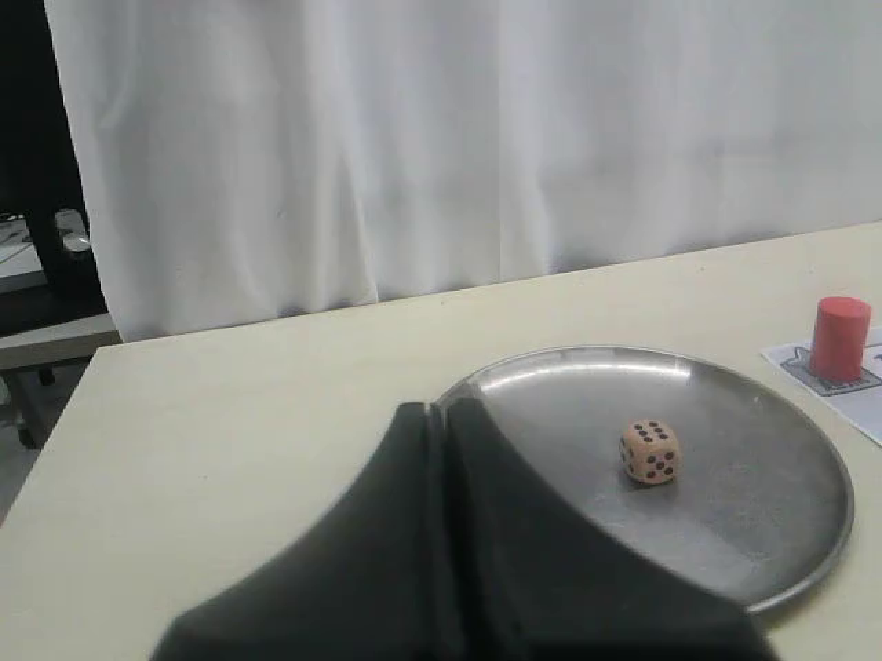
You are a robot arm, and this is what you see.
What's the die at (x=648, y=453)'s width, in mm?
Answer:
Approximately 32 millimeters
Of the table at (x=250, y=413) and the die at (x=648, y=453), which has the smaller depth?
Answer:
The die
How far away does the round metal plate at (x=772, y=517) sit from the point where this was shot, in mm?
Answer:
Approximately 378 millimeters
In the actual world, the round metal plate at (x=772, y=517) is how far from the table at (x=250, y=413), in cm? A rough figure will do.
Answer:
Approximately 37 centimeters
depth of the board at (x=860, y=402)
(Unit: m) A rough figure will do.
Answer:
Approximately 0.48 meters
